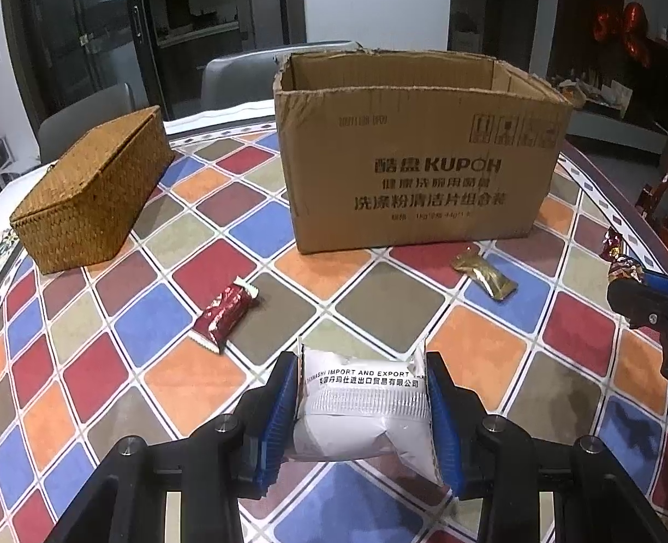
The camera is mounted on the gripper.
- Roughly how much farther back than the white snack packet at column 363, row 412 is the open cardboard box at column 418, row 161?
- The depth of the open cardboard box at column 418, row 161 exceeds that of the white snack packet at column 363, row 412 by 0.146 m.
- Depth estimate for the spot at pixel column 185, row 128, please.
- The camera sees the spot at pixel column 185, row 128 at a depth of 0.589 m.
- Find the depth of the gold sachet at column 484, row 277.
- The range from the camera to the gold sachet at column 484, row 277 is 0.263 m.
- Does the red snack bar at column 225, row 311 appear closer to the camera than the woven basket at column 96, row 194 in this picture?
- yes
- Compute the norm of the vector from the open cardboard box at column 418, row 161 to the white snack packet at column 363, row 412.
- The direct distance between the open cardboard box at column 418, row 161 and the white snack packet at column 363, row 412 works out to 0.198 m.
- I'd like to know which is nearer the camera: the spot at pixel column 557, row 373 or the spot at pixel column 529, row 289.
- Of the spot at pixel column 557, row 373 and the spot at pixel column 529, row 289, the camera is closer to the spot at pixel column 557, row 373.
